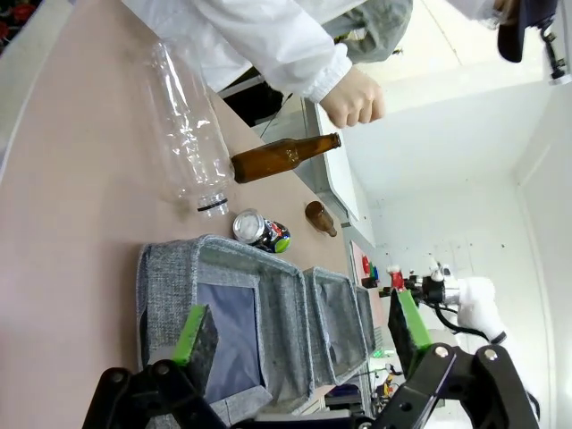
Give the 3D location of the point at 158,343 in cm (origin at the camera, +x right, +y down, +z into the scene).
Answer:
(-11.4, 11.1, 26.0)

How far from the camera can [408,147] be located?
2.643 metres

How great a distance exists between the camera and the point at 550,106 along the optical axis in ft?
5.954

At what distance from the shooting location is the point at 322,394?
0.715m

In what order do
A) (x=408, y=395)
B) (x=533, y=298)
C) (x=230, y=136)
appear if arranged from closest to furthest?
(x=408, y=395)
(x=230, y=136)
(x=533, y=298)

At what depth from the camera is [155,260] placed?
29.2cm

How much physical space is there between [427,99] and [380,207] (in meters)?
1.970

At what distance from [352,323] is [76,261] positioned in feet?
2.223

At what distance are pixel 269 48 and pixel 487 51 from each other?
2.261 meters

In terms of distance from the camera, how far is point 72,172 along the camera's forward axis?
256 mm

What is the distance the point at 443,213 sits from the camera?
3.498 metres

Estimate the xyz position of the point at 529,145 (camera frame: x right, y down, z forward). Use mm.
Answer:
(2328, -708, 2428)

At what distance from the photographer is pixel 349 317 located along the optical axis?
78.3cm

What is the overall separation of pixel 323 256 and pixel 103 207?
75.0 centimetres

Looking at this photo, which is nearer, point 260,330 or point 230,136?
point 260,330

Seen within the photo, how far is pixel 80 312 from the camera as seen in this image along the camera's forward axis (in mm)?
234

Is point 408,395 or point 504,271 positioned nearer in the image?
point 408,395

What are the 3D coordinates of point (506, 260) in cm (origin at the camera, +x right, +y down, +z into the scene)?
(253.1, 47.3, 311.4)

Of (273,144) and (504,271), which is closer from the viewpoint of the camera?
(273,144)

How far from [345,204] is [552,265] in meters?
2.792

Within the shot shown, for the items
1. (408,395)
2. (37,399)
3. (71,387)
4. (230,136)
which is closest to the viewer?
(408,395)

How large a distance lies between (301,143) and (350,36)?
1.100 m

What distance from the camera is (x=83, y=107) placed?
0.906ft
